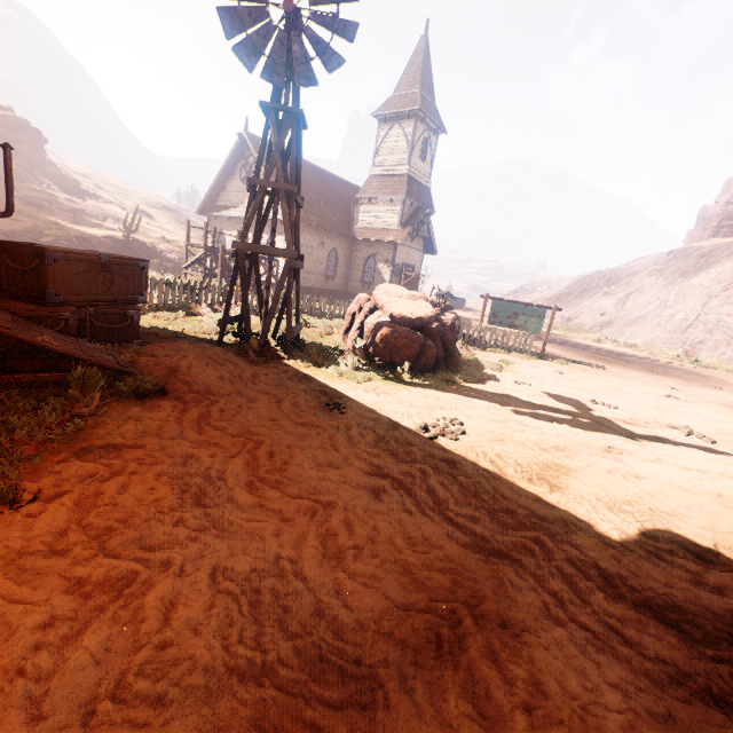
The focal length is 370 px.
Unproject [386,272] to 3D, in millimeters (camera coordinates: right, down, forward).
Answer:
(1449, -6832, 26500)

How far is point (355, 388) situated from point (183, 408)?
3163 mm

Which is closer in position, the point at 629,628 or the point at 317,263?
the point at 629,628

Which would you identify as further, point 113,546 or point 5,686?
point 113,546

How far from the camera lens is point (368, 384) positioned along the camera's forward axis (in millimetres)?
7660

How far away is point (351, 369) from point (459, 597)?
580 cm

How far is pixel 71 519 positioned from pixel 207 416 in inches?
85.6

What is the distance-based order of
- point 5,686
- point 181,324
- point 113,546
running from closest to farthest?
point 5,686, point 113,546, point 181,324

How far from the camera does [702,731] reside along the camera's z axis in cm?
199

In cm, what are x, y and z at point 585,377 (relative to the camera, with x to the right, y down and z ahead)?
(781, 39, 1305)

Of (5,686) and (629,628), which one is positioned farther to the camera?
(629,628)

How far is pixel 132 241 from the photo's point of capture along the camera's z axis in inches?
1130

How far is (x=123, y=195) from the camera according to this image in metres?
55.6

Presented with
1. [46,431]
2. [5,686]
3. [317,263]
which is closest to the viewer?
[5,686]

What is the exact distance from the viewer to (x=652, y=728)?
6.41ft

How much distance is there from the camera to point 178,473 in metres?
3.51

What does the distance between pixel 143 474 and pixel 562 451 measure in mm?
5665

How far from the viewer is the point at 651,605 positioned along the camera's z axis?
113 inches

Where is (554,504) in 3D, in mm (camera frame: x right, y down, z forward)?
(2129, 1559, 4141)

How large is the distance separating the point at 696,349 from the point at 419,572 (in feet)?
131

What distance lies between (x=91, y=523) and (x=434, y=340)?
7934 millimetres

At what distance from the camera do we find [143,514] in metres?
2.90

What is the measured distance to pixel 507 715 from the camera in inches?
75.7
